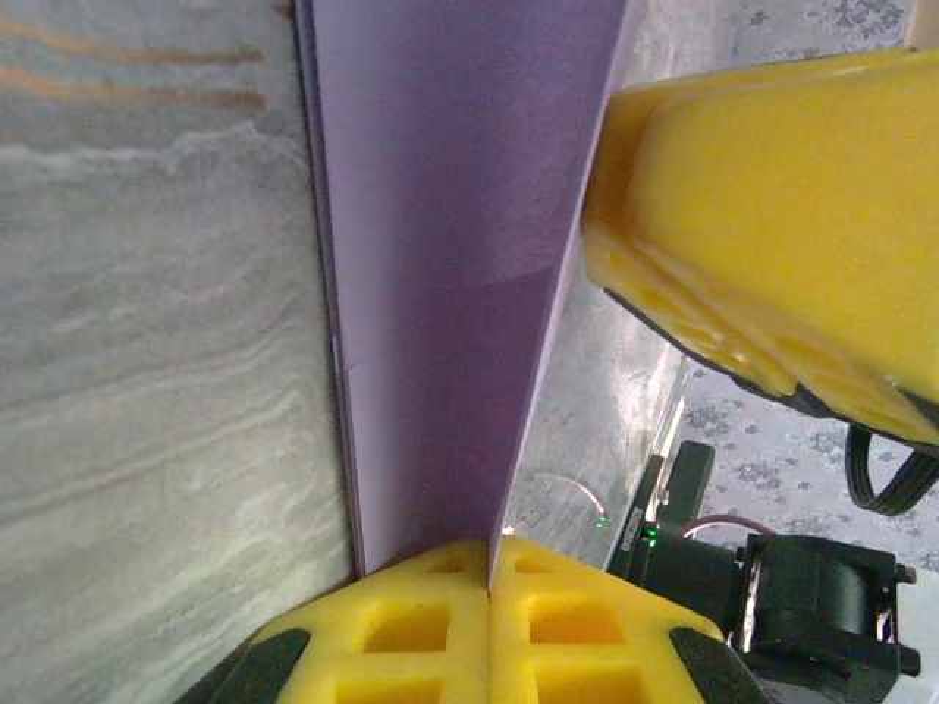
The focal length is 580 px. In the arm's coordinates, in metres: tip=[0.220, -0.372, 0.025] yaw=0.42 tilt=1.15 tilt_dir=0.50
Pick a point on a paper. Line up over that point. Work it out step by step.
Paper: at (457, 264)
Where the gripper would land: (419, 548)
Offset right in the picture ≈ -0.007 m (measured in the arm's xy plane; from this camera angle, the point appears right of the landing spot)
Offset up in the picture ≈ 0.051 m
Picture right, in the arm's axes = (cos(yaw), sin(yaw)) = (cos(0.42), sin(0.42)) = (0.913, 0.408)
Picture up, in the arm's axes = (-sin(yaw), cos(yaw)) = (-0.408, 0.913)
Move = offset right × picture right + offset up × picture up = -0.007 × (0.913, 0.408) + 0.051 × (-0.408, 0.913) = (-0.027, 0.044) m
Target = tip + move = (0.220, -0.372) + (-0.027, 0.044) = (0.193, -0.328) m
Length of the move = √((-0.027)² + 0.044²) = 0.052 m
Already lined up (within 0.02 m)? 0.052 ≥ 0.02, so no
